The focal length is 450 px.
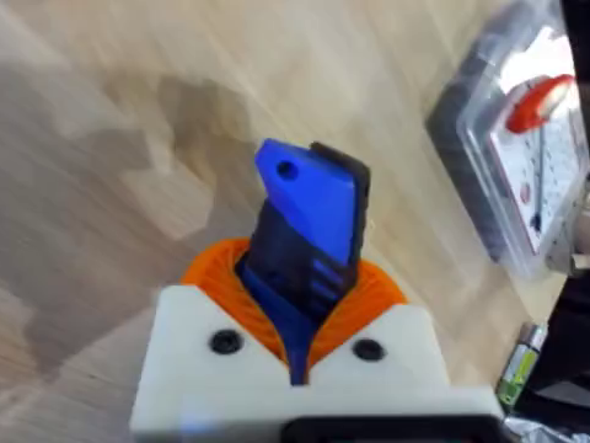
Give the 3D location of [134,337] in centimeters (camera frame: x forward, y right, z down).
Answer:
(19.6, -7.0, 5.1)

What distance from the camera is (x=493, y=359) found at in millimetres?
486

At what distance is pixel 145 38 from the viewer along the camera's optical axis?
171 millimetres

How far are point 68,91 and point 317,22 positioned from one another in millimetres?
126

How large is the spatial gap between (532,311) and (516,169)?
0.939 ft

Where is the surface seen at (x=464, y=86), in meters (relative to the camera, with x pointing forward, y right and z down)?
(0.313, 0.117, -0.094)

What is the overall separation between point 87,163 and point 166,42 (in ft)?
0.185

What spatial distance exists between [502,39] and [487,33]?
2.7 centimetres

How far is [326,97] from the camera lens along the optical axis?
0.240 m

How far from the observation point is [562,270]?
51.4 centimetres

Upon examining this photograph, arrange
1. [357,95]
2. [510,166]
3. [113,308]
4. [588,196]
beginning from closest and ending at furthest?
[113,308], [357,95], [510,166], [588,196]

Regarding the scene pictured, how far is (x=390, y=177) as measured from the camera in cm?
29.2

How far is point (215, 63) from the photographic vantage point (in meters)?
0.192

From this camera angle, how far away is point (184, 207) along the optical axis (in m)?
0.198

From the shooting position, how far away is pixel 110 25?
0.530 feet

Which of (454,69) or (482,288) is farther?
(482,288)

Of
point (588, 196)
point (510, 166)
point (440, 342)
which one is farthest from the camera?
point (588, 196)

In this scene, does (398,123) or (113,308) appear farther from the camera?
(398,123)

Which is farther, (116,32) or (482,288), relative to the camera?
(482,288)

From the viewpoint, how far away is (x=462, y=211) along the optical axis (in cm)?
36.6

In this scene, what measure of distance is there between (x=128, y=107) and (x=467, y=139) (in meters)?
0.210

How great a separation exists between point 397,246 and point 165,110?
19.4cm

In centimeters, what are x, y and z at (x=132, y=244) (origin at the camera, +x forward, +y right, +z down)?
(18.6, -6.7, 0.9)
